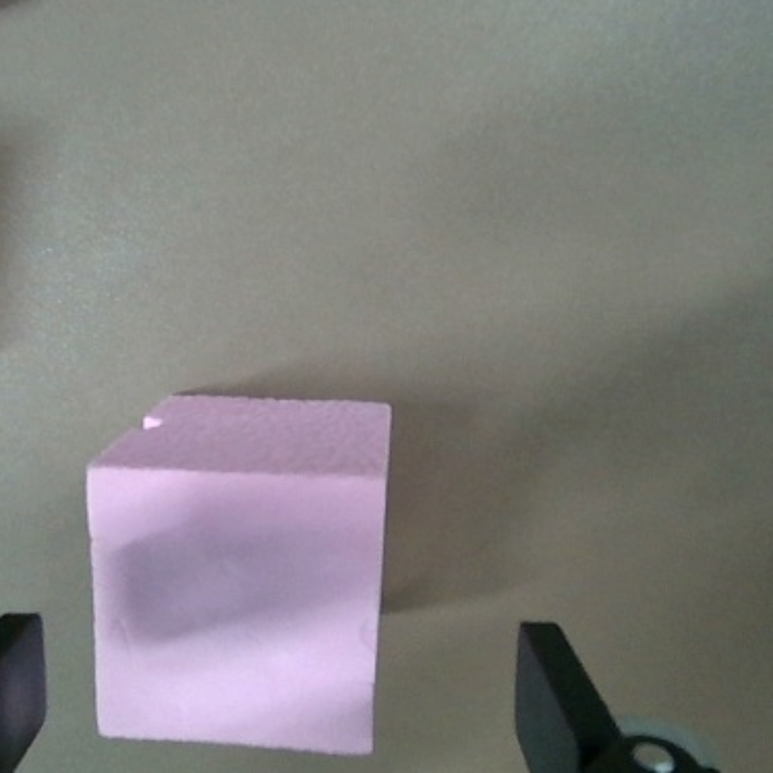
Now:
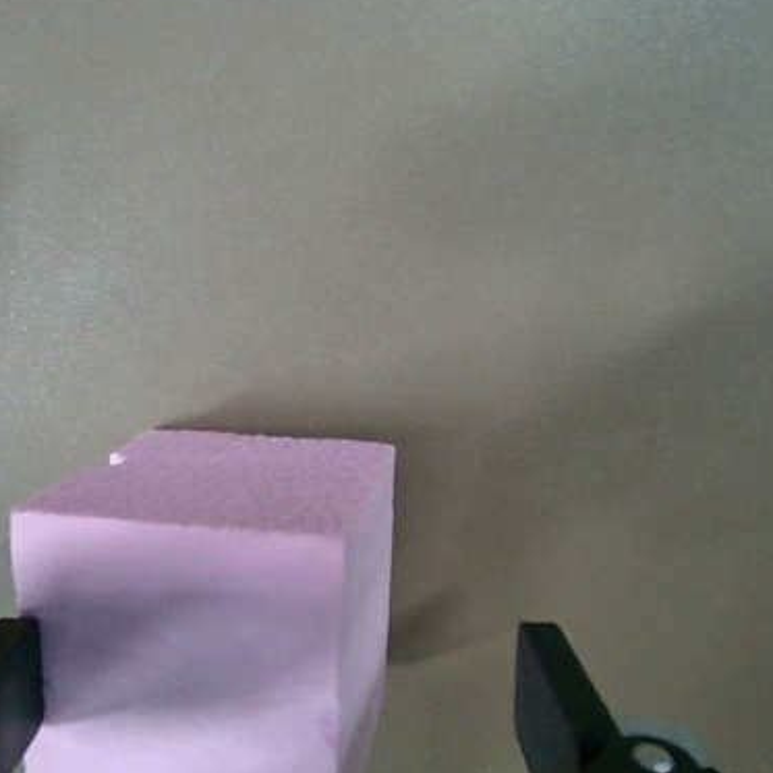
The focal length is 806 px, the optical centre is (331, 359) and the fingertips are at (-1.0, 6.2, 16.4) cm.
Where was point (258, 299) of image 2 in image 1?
[269, 278]
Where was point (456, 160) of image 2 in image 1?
[449, 157]
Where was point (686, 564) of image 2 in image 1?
[678, 529]
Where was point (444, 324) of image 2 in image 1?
[437, 303]
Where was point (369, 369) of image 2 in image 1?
[369, 342]
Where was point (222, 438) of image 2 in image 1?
[237, 401]
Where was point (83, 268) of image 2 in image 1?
[113, 247]
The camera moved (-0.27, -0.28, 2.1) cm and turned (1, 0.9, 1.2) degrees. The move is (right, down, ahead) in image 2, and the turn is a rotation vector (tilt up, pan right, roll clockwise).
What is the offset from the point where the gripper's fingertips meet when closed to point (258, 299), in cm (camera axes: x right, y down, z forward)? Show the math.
Same point in image 1: (269, 278)
Lens distortion: small
Without the rotation = (269, 278) rotated by (-1, -0.9, -1.2) degrees = (255, 294)
Parallax in y = 294 - 299 = -5 px, too small to triangulate
Depth by eye: about 18.6 cm
Right of the camera = (x - centre x) * depth / focal length = (258 - 331) * 18.6 / 806 = -1.7 cm
Down from the camera = (y - centre y) * depth / focal length = (299 - 359) * 18.6 / 806 = -1.4 cm
Offset = (right, down, depth) - fingertips = (-1.7, -1.4, 18.6) - (-1.0, 6.2, 16.4) = (-0.7, -7.6, 2.2) cm
Between the fingers? no
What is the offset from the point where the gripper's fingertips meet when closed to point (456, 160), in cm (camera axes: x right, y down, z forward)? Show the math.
Same point in image 1: (449, 157)
Lens distortion: small
Without the rotation = (449, 157) rotated by (-1, -0.9, -1.2) degrees = (432, 170)
Parallax in x = 432 - 456 = -24 px
Pixels from centre = 432 - 331 = 101 px
Depth = (focal length * move right - pixels from centre * move ahead) / parallax = (806 * (-0.27) - 101 * 2.1) / (-24) = (-217.62 - 212.1) / (-24) = -429.72 / (-24) = 17.9 cm
Right of the camera = (x - centre x) * depth / focal length = (456 - 331) * 17.9 / 806 = 2.8 cm
Down from the camera = (y - centre y) * depth / focal length = (160 - 359) * 17.9 / 806 = -4.4 cm
Offset = (right, down, depth) - fingertips = (2.8, -4.4, 17.9) - (-1.0, 6.2, 16.4) = (3.8, -10.6, 1.5) cm
Between the fingers? no
